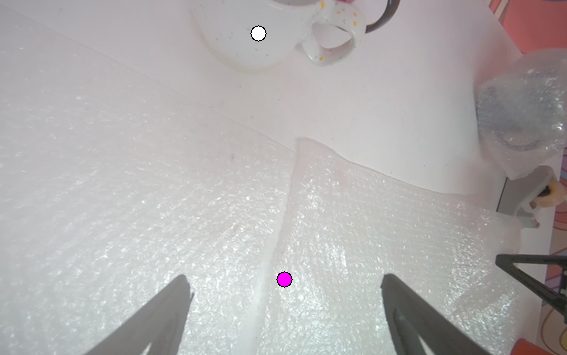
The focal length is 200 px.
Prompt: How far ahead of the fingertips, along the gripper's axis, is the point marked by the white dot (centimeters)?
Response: 8.1

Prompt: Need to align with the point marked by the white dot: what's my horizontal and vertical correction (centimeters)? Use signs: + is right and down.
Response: -1.5, -10.5

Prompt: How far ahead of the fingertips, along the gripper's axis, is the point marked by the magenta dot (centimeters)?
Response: 7.4

